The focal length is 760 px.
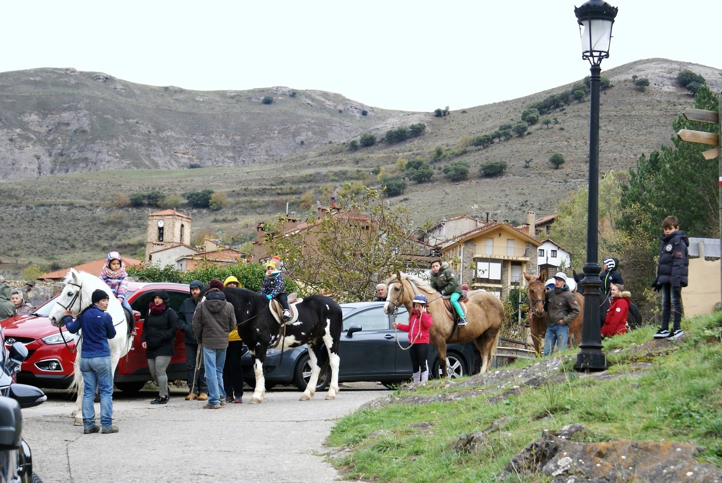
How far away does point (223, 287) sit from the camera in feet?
46.1

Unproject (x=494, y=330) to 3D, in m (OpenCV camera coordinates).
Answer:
(2.88, 1.92, 16.45)

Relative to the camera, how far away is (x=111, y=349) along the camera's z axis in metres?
11.7

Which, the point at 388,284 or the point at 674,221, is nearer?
the point at 674,221

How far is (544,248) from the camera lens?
261ft

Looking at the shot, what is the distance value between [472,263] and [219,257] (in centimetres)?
3242

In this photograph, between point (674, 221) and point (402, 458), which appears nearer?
point (402, 458)

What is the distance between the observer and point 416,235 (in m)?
63.7

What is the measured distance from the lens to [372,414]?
1028 centimetres

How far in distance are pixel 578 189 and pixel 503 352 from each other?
6036cm

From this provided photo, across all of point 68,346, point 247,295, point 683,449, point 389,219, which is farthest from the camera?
point 389,219

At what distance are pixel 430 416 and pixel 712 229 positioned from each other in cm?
3133

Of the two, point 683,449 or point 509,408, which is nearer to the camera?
point 683,449

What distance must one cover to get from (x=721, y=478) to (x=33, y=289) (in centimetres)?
3141

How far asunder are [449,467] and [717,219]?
33.3 metres

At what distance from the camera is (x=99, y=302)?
34.7 feet

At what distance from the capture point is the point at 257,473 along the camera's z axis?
7695 mm

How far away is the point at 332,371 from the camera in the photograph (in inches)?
603

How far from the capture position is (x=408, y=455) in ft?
24.8

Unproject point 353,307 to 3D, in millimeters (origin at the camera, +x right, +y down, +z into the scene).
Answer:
(-174, 1480, 17156)

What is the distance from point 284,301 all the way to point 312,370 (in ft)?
6.01

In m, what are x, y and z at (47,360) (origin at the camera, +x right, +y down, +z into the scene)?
(-5.67, 2.15, 13.82)

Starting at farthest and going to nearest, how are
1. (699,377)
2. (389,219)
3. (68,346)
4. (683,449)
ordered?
(389,219) > (68,346) > (699,377) > (683,449)
